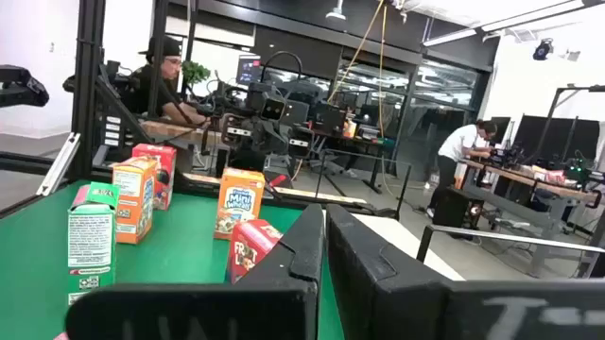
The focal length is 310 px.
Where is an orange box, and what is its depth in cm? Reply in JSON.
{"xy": [133, 171], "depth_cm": 44.0}
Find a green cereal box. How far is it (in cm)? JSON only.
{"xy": [91, 221], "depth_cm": 29.2}
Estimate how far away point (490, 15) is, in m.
3.773
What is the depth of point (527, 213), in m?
2.919
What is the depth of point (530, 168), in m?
2.891
